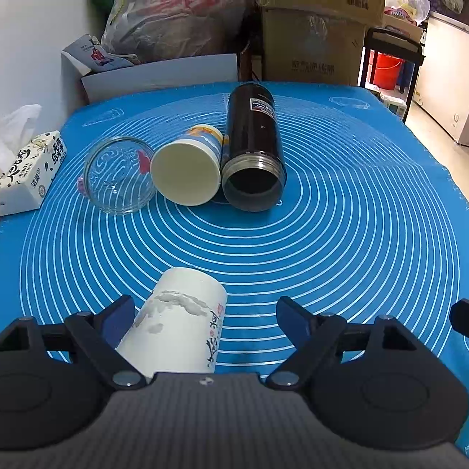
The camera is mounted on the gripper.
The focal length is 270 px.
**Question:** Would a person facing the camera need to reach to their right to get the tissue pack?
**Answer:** yes

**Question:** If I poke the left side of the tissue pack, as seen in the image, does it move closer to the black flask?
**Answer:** yes

